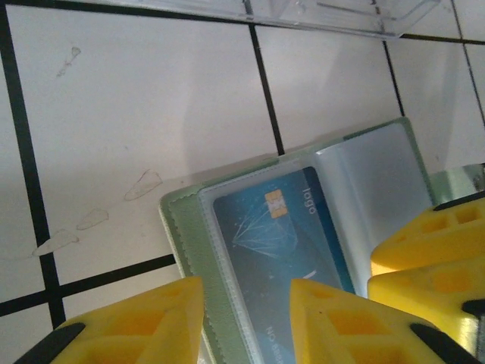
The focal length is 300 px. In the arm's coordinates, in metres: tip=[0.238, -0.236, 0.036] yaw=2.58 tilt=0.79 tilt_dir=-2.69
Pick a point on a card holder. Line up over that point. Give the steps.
Card holder: pixel (179, 228)
Spot straight below the gripper: (216, 283)
Error right in the image ~ -0.014 m
Error up in the image ~ 0.021 m
Image right, in the arm's axes = (cos(yaw), sin(yaw)) = (cos(2.58), sin(2.58)) = (-0.846, 0.533)
Image up, in the arm's axes = (-sin(yaw), cos(yaw)) = (-0.533, -0.846)
Move = error right * image right + error up * image up = -0.014 * (-0.846, 0.533) + 0.021 * (-0.533, -0.846) = (0.001, -0.025) m
New position = tip + move = (0.238, -0.236) + (0.001, -0.025) = (0.239, -0.261) m
Length of the move = sqrt(0.001**2 + (-0.025)**2) = 0.025 m
Lined up already (within 0.02 m)? 0.025 >= 0.02, so no
